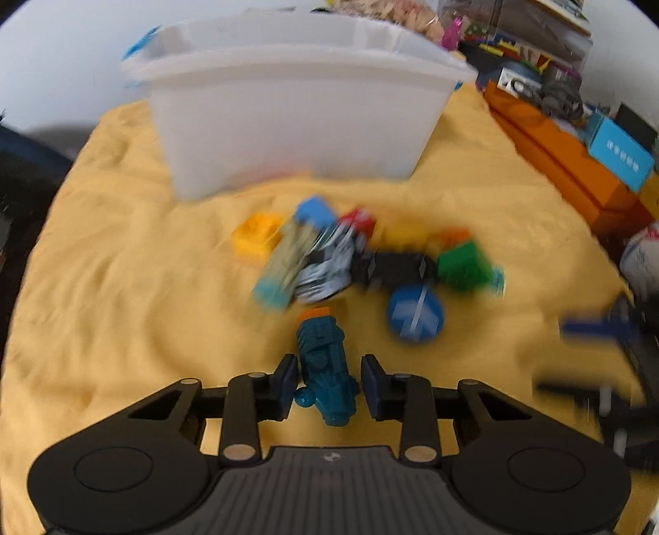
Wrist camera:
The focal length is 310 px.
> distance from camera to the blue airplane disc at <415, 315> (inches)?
Roughly 7.1 in.
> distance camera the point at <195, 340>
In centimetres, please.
Roughly 16.2 cm.
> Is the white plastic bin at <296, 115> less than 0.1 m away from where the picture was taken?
No.
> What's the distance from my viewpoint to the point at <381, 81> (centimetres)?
Roughly 18.2 cm.
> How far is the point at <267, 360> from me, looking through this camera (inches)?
Roughly 6.4 in.
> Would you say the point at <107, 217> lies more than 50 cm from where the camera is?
No.
